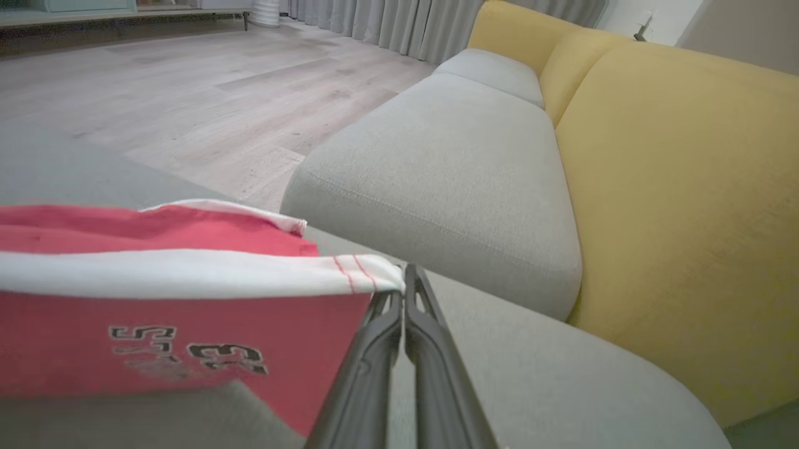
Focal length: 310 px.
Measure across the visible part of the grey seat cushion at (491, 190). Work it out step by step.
Actual size: about 50.8 cm
Opposite edges: (338, 133), (574, 222)
Size in pixels = sqrt((574 - 338)^2 + (222 - 133)^2) = 252 px
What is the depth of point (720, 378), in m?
0.42
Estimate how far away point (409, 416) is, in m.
0.23
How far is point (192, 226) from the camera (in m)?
0.30
